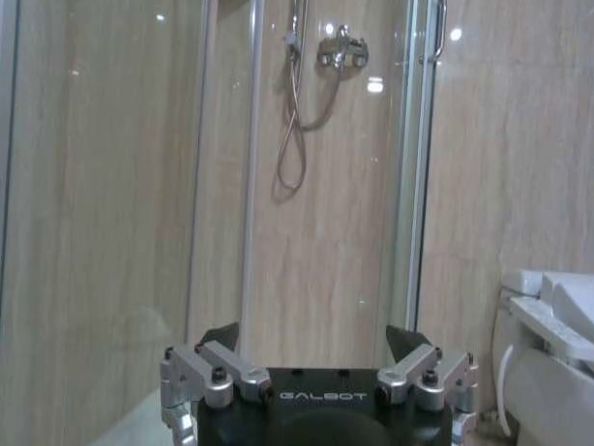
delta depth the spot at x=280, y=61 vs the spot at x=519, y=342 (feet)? 1.2 feet
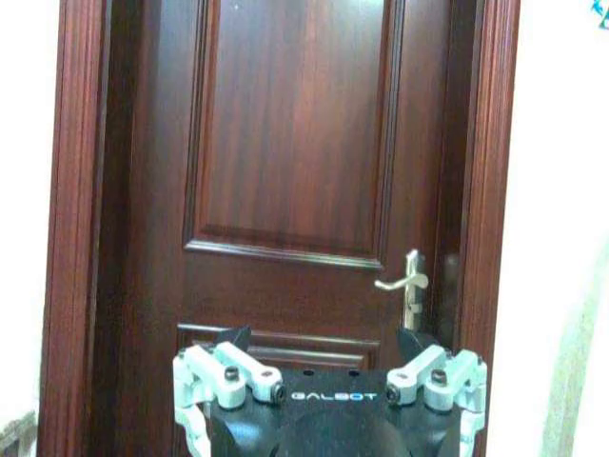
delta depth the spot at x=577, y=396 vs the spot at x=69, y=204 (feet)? 0.3 feet
